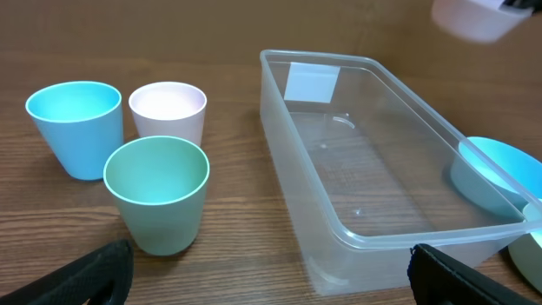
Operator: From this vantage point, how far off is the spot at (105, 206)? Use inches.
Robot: 11.0
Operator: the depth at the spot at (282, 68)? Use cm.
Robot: 41.5
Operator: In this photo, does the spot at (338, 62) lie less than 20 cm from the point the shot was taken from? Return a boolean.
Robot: false
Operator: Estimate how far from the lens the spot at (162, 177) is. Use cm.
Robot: 26.6
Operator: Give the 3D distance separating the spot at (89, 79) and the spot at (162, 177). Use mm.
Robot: 318
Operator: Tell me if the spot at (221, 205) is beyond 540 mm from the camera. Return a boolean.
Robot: false
